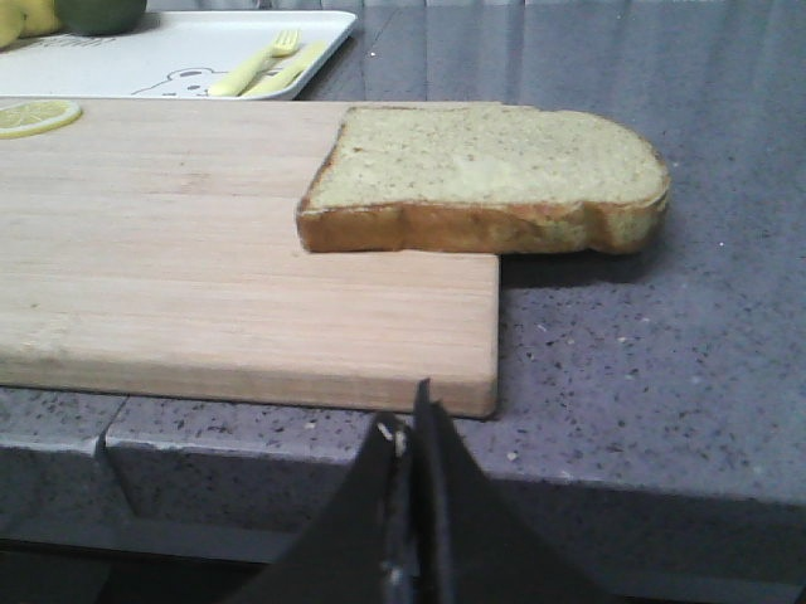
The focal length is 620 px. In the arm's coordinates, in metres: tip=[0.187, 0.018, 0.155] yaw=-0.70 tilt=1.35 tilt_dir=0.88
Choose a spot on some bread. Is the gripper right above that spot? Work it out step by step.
Bread: pixel (485, 176)
Where the gripper would land: (429, 599)
Offset right in the picture ≈ 0.031 m
Offset up in the picture ≈ 0.151 m
Picture right, in the arm's axes = (cos(yaw), sin(yaw)) = (cos(-0.70), sin(-0.70)) = (0.765, -0.644)
Picture up, in the arm's axes = (-sin(yaw), cos(yaw)) = (0.644, 0.765)
Move = offset right × picture right + offset up × picture up = 0.031 × (0.765, -0.644) + 0.151 × (0.644, 0.765) = (0.121, 0.096) m
Target = tip + move = (0.187, 0.018) + (0.121, 0.096) = (0.308, 0.114) m
Length of the move = √(0.121² + 0.096²) = 0.154 m
Lined up (within 0.02 m)? 0.154 ≥ 0.02, so no
